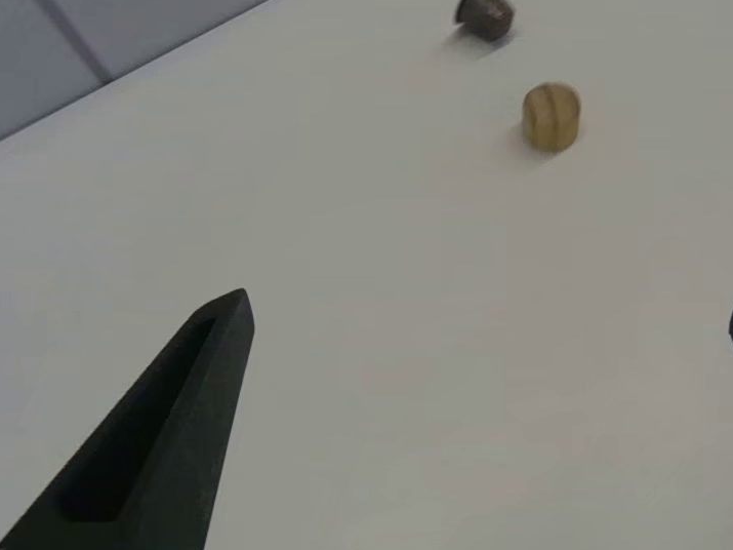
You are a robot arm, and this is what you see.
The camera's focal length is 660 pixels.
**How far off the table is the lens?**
0.313 m

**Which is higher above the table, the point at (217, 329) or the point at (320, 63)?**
the point at (217, 329)

